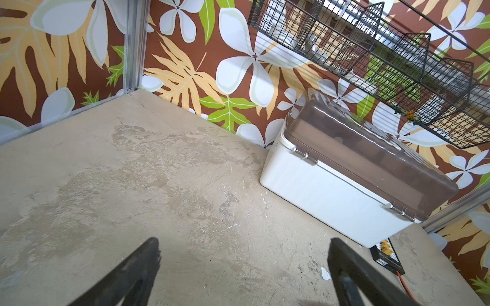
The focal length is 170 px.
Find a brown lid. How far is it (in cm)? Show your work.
Position in the image: (365, 153)
Edges: (299, 114), (443, 202)
Span in pixels = √((443 − 299)² + (202 − 114)²) = 169 px
Real span ≈ 31.0 cm
Distance = focal length × real span ÷ span in pixels = 170 × 31.0 ÷ 169 = 31.2 cm
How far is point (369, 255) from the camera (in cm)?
41.2
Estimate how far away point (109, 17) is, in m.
0.401
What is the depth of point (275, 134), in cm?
59.6
